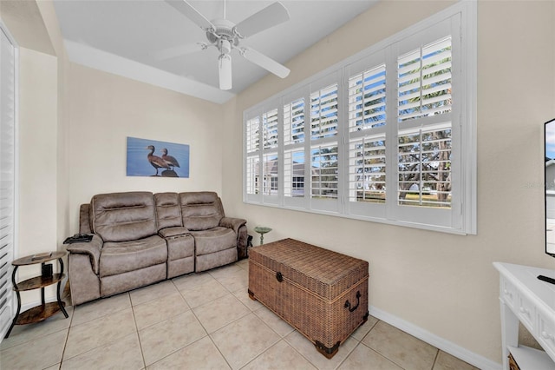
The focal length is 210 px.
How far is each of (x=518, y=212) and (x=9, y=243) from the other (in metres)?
3.85

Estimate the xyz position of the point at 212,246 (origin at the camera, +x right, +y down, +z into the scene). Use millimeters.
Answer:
(-892, 844, 2877)

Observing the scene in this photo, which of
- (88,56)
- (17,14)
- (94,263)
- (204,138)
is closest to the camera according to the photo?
(17,14)

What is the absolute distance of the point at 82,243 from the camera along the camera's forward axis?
2137mm

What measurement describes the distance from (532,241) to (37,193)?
388 cm

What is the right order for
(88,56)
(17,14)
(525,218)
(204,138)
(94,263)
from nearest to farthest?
(525,218) → (17,14) → (94,263) → (88,56) → (204,138)

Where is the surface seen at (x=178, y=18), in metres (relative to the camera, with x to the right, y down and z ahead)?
(-1.00, -1.67, 2.10)

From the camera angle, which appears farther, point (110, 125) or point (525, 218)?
point (110, 125)

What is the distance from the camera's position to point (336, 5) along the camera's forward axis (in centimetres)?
192

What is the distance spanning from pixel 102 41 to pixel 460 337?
14.6 feet

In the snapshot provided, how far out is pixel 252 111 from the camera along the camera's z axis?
341cm

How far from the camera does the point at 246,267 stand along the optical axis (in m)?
3.08

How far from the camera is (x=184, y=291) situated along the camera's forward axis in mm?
2396

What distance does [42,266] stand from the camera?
6.29 feet

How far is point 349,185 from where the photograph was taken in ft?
6.76

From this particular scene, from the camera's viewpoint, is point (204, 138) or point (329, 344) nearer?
point (329, 344)

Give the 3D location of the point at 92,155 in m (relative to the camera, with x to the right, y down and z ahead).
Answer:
(-2.65, -0.43, 2.98)

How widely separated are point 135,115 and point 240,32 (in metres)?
2.64

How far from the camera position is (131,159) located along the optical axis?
3.27 metres

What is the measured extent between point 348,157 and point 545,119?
1.21 meters

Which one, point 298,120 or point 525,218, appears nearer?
point 525,218

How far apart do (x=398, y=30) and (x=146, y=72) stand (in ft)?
10.8

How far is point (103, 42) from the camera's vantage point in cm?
247
